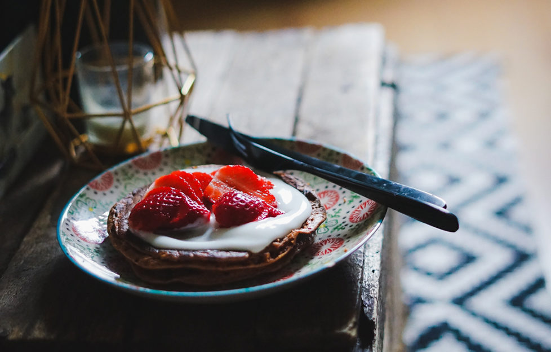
To grasp the glass candle holder, what opening width is needed?
Options: 0.062 meters | 0.290 meters | 0.134 meters
0.062 meters
Can you tell how far the strawberry pile is from the camera?
Options: 0.260 meters | 0.522 meters
0.522 meters
longest dimension the glass candle holder
Options: 0.196 meters | 0.045 meters | 0.022 meters | 0.094 meters
0.094 meters
How long is the red strawberry slice located at (167, 211)?
Options: 0.173 meters | 0.046 meters | 0.071 meters | 0.111 meters
0.046 meters
Can you estimate how long the strawberry pile is?
Options: 0.085 meters | 0.122 meters
0.085 meters
Measure the straight-line distance from the red strawberry slice located at (167, 211) to the metal knife located at (330, 171).
Options: 0.291 meters | 0.074 meters | 0.184 meters | 0.117 meters
0.117 meters
Work out how far the red strawberry slice located at (167, 211) is from the camera's viewpoint.
Options: 0.495 meters | 0.262 meters
0.495 meters
